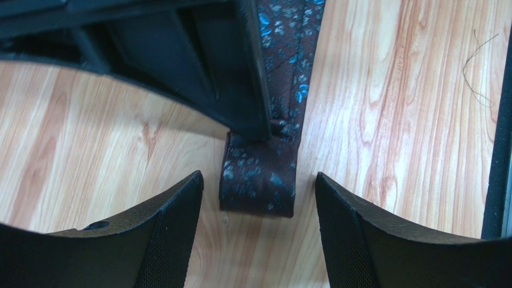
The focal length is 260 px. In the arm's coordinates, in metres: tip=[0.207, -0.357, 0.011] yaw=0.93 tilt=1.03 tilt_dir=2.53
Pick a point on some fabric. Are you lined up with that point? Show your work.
Fabric: at (257, 191)
Going straight down, the gripper lands at: (258, 179)
Error right in the image ≈ 0.001 m
Error up in the image ≈ -0.006 m
Image right, in the arm's axes = (cos(yaw), sin(yaw)) = (cos(0.93), sin(0.93)) = (0.598, 0.802)
Image up, in the arm's axes = (-sin(yaw), cos(yaw)) = (-0.802, 0.598)
Move = error right × image right + error up × image up = 0.001 × (0.598, 0.802) + (-0.006) × (-0.802, 0.598) = (0.005, -0.003) m
New position = tip + move = (0.207, -0.357) + (0.005, -0.003) = (0.212, -0.360) m
Distance to move = √(0.005² + (-0.003)²) = 0.006 m
Lined up (within 0.02 m)? 0.006 < 0.02, so yes
